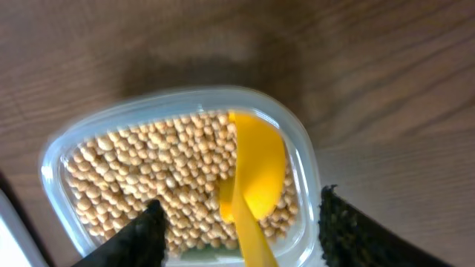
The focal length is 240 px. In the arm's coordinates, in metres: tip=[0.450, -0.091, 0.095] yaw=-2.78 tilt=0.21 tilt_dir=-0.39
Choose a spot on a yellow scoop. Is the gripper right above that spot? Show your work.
Yellow scoop: at (249, 192)
Where the gripper would land: (246, 176)
Gap right in the picture: about 0.003 m
Gap up in the picture: about -0.009 m
Picture right, in the arm's axes = (cos(yaw), sin(yaw)) = (cos(-2.78), sin(-2.78)) = (-0.935, -0.354)
Picture up, in the arm's axes = (-sin(yaw), cos(yaw)) = (0.354, -0.935)
Move = gap right * picture right + gap up * picture up = 0.003 * (-0.935, -0.354) + (-0.009) * (0.354, -0.935) = (-0.006, 0.007) m
New position = tip + move = (0.450, -0.091) + (-0.006, 0.007) = (0.444, -0.084) m
Length of the move = sqrt((-0.006)^2 + 0.007^2) = 0.009 m
Lined up (within 0.02 m)? 0.009 < 0.02, so yes
